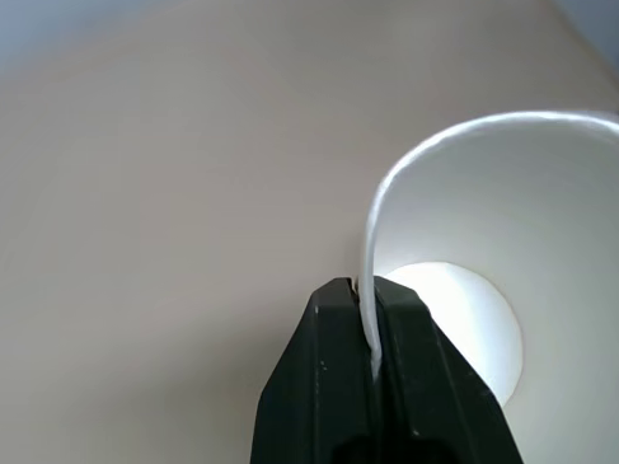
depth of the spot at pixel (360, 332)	0.069 meters
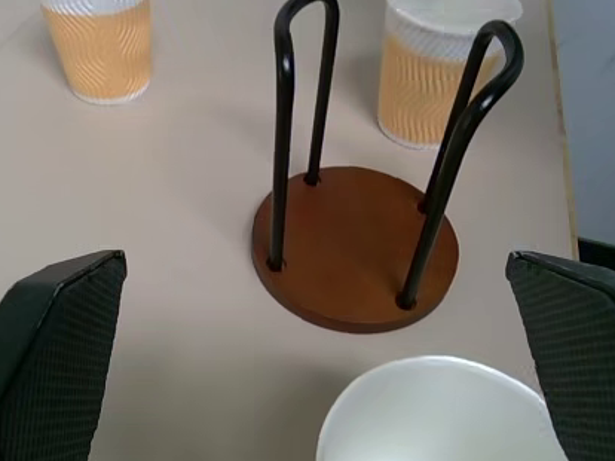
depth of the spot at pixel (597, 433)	0.081 meters
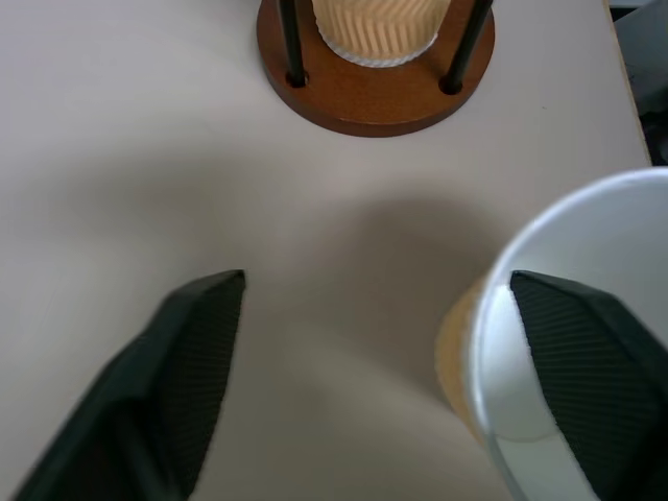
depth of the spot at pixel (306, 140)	0.176 meters
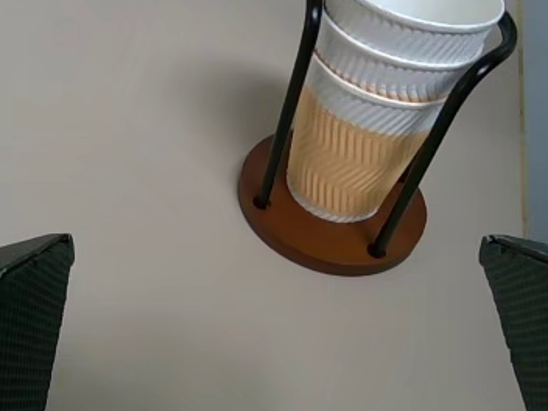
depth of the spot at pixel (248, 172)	0.338 meters
